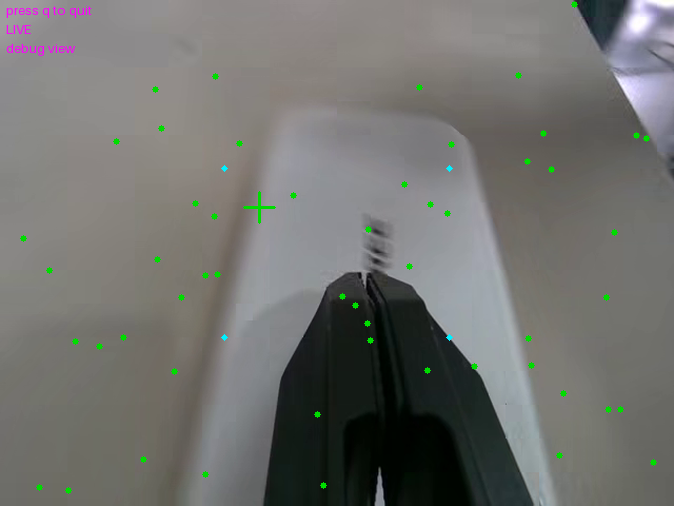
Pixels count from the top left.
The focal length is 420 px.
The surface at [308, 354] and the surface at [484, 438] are 29 millimeters apart.
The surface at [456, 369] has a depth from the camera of 65 millimeters.
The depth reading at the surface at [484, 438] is 58 millimeters.
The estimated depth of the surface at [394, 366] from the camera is 62 millimeters.
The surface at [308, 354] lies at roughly 67 millimeters from the camera.
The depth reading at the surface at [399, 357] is 63 millimeters.
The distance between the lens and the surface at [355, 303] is 74 millimeters.
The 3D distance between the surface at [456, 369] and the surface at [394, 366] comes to 11 millimeters.
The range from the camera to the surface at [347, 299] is 74 millimeters.
